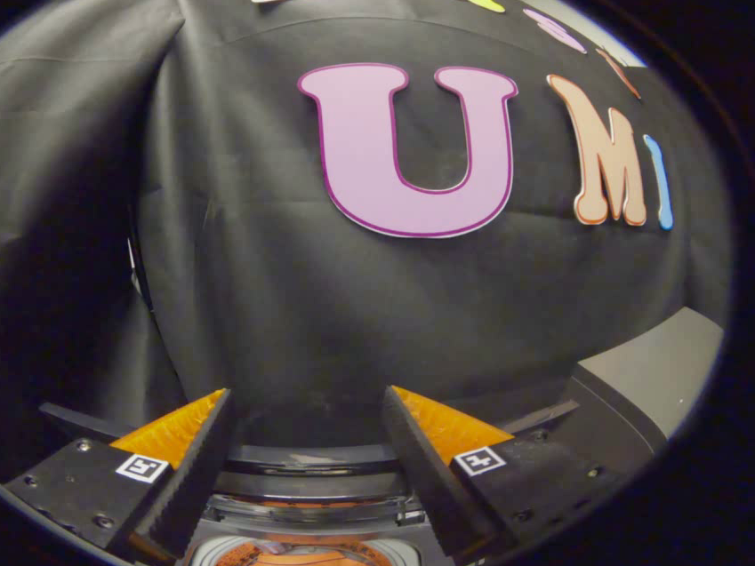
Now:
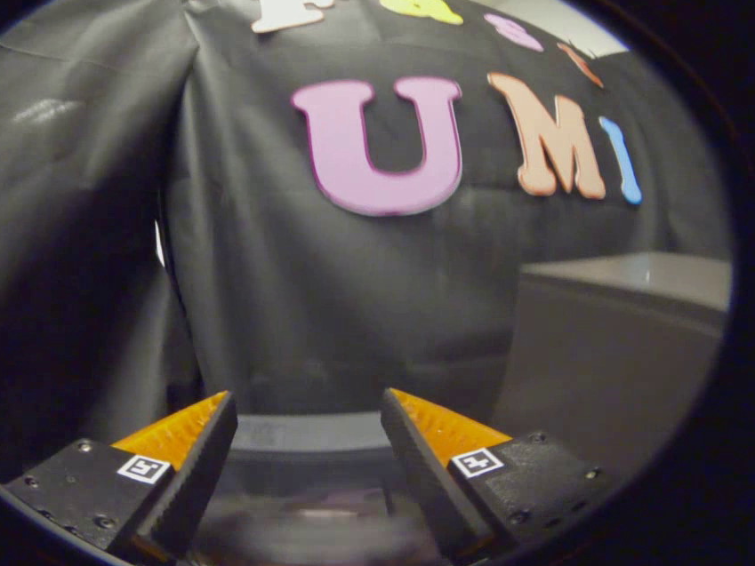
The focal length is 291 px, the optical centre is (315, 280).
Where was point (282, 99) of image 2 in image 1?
[287, 82]
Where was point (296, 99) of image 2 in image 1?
[305, 83]
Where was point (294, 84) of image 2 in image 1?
[303, 66]
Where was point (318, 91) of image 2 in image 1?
[335, 73]
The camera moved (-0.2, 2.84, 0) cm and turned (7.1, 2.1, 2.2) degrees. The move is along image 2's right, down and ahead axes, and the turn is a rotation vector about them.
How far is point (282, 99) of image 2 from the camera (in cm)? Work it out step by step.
In image 1: (287, 82)
Lens distortion: too large to triangulate
Depth ~ 32.4 cm
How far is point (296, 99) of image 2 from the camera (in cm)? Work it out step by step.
In image 1: (305, 83)
Lens distortion: too large to triangulate
Depth ~ 32.0 cm
